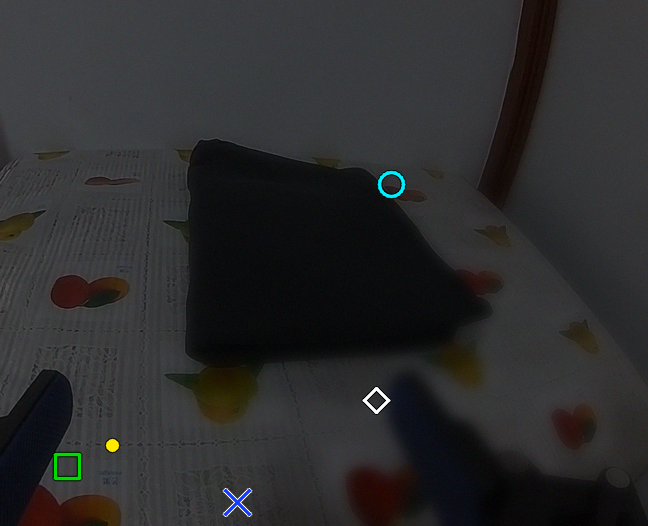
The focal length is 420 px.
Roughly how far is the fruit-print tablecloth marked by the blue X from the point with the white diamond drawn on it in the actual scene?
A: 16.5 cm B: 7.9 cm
A
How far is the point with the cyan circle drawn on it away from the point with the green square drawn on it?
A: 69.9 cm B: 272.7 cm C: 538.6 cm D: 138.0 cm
A
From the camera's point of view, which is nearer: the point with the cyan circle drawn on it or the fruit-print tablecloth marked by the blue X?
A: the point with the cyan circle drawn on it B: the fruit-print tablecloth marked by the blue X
B
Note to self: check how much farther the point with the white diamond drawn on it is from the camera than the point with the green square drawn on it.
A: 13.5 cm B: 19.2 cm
A
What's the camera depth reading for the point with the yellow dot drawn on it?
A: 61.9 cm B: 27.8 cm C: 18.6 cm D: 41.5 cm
B
